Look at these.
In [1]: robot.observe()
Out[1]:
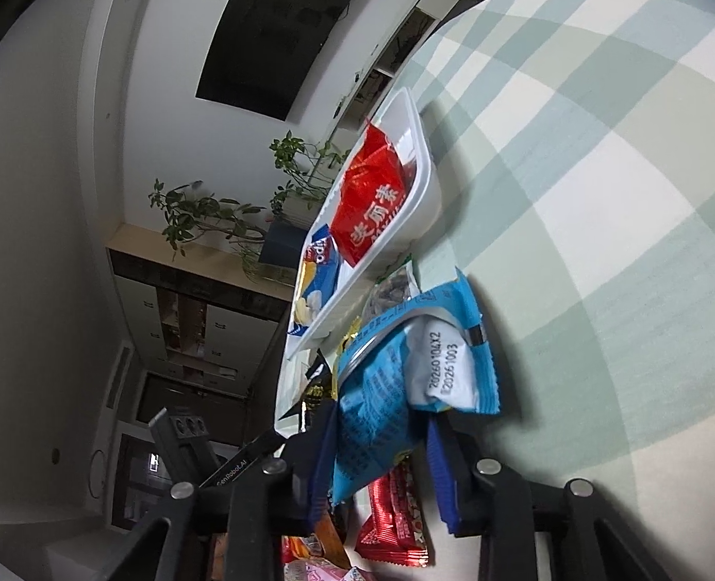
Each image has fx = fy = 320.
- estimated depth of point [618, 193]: 7.7 cm.
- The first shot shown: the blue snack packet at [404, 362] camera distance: 10.5 cm.
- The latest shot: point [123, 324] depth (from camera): 351.8 cm.
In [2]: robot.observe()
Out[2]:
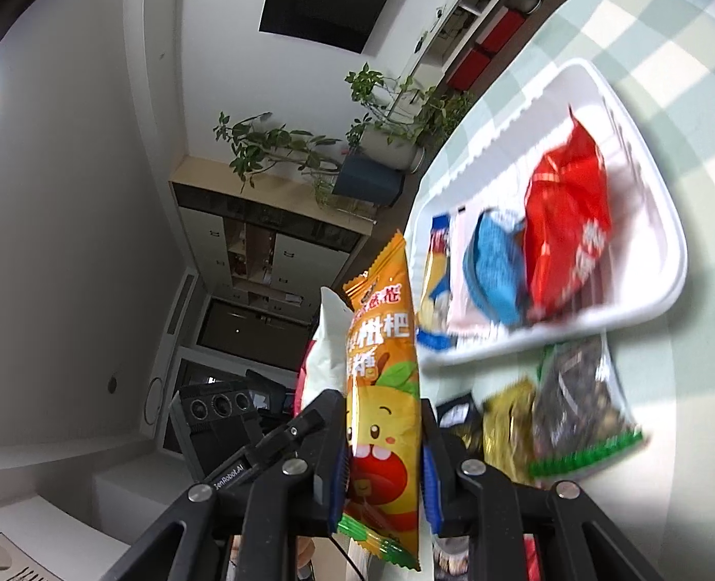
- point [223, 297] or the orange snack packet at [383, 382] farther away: Point [223, 297].
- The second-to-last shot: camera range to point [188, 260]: 276.7 cm.
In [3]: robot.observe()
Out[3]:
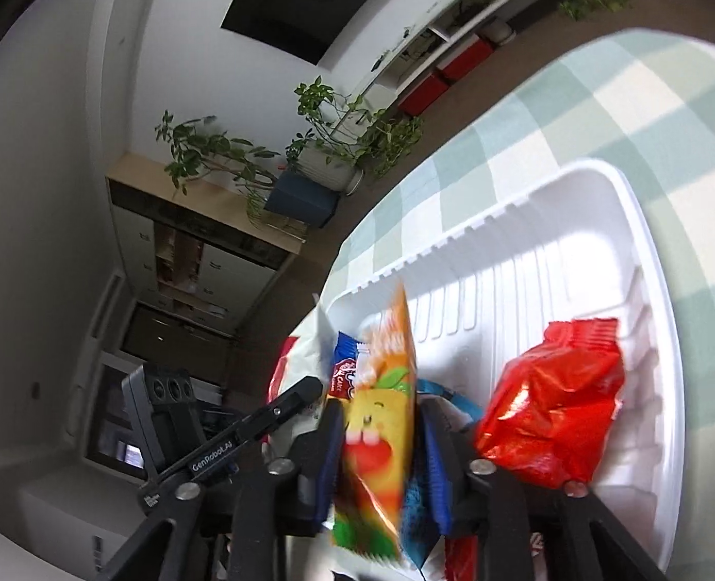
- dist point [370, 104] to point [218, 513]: 202.4 cm.
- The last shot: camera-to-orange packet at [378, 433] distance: 9.0 cm.
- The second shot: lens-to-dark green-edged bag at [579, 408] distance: 11.5 cm.
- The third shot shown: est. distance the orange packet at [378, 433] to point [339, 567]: 18.0 cm.
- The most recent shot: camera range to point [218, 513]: 5.7 cm.
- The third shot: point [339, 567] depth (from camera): 16.8 cm.
